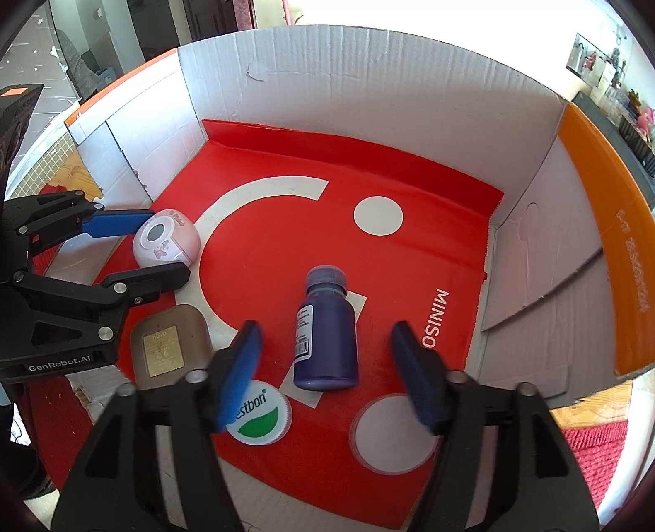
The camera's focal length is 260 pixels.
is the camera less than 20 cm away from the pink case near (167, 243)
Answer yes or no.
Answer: Yes.
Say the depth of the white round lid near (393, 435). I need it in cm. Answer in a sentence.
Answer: That's 8.1 cm.
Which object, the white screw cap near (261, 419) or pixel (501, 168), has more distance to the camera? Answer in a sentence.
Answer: Pixel (501, 168) is further away.
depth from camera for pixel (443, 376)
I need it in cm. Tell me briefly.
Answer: Estimated at 7.4 cm.
